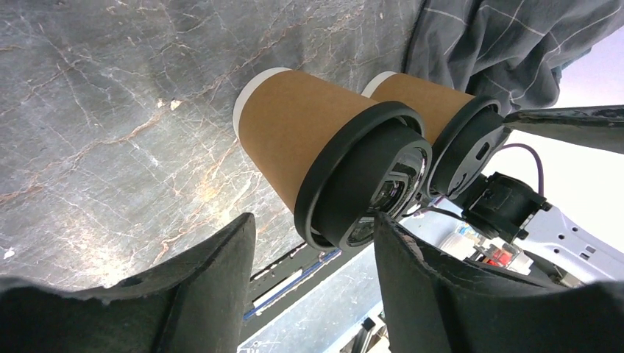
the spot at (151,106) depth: 16.4 cm
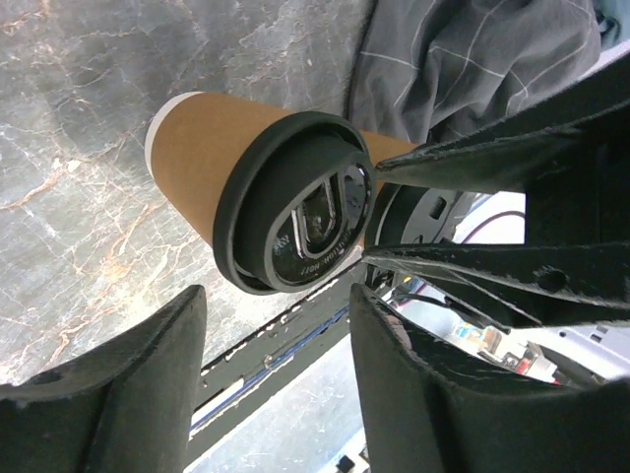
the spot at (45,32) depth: 16.5 cm
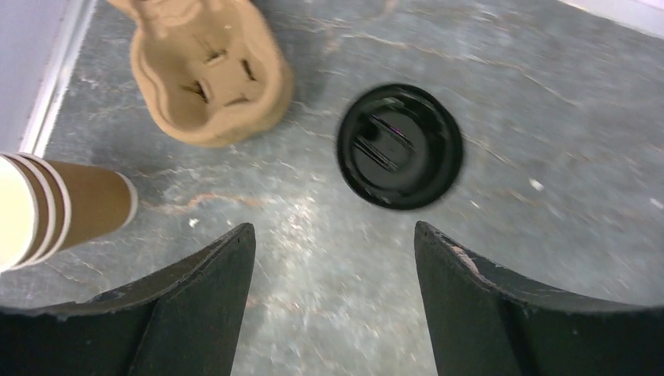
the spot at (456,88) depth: 30.1 cm
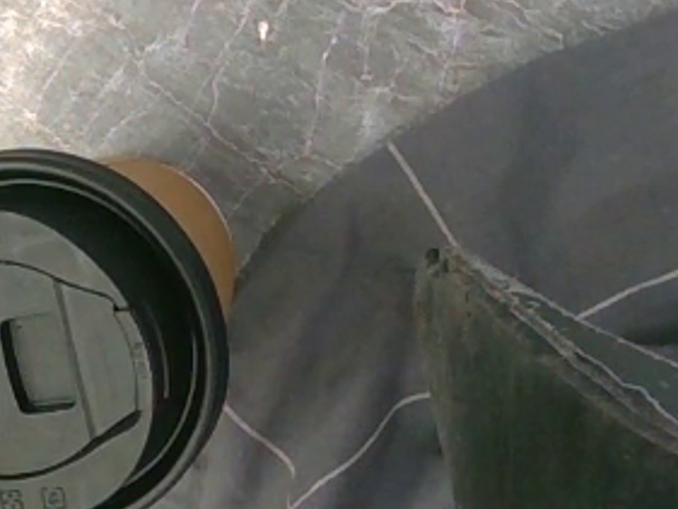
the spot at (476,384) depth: 12.8 cm
